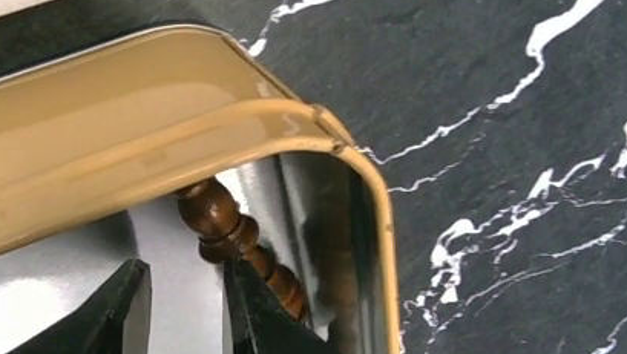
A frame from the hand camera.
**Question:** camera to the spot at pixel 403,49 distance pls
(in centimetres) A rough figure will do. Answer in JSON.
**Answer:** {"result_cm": 16}

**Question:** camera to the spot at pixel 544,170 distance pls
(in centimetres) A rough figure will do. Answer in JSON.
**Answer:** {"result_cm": 20}

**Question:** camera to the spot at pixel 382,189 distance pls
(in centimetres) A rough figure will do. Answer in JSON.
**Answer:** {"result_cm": 10}

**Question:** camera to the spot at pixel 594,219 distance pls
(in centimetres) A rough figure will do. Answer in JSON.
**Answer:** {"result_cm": 22}

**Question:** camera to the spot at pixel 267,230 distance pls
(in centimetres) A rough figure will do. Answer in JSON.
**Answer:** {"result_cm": 16}

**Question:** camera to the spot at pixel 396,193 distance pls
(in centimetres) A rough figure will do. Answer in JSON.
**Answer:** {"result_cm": 18}

